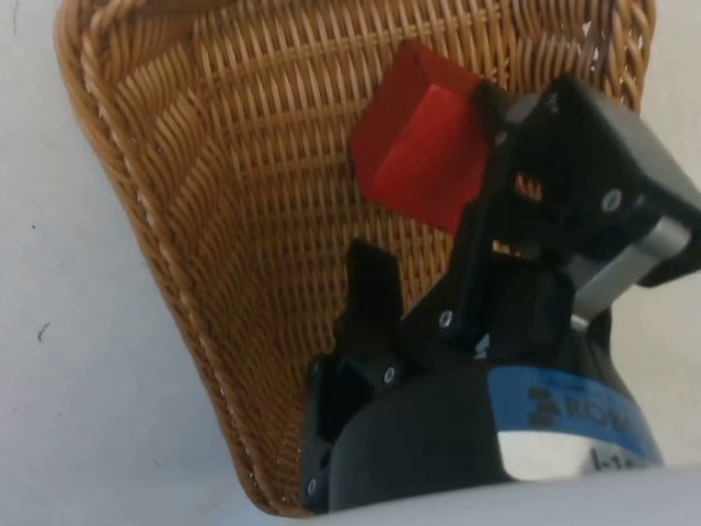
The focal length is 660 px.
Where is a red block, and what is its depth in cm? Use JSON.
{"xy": [422, 136], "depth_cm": 23.6}
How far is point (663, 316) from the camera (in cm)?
37.9
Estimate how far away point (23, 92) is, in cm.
28.5
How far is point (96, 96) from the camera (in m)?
0.219
